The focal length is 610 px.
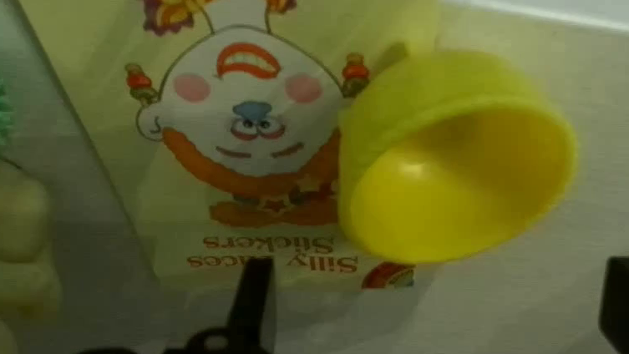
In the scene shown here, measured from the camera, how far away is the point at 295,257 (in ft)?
0.771

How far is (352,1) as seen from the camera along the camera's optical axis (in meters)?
0.146

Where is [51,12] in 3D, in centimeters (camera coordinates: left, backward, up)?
(6.5, -15.4, 4.1)

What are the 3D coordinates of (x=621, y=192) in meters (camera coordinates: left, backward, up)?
(-0.100, -0.197, -0.005)

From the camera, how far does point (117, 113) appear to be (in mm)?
180

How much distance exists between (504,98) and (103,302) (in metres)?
0.204

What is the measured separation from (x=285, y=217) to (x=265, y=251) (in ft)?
0.080

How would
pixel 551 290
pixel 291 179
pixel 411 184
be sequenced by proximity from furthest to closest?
pixel 551 290, pixel 291 179, pixel 411 184

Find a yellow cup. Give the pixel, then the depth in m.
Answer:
(458, 164), 0.170 m

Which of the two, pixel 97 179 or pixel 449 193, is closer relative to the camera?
pixel 449 193

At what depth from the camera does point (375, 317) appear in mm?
270

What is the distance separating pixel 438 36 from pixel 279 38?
0.133 feet

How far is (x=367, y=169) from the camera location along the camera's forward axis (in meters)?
0.151

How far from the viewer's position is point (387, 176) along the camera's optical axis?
167 millimetres

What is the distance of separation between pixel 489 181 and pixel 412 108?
42mm

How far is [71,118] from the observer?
18.6cm

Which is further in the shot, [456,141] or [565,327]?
[565,327]

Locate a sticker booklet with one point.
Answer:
(240, 100)

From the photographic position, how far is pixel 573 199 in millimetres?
202
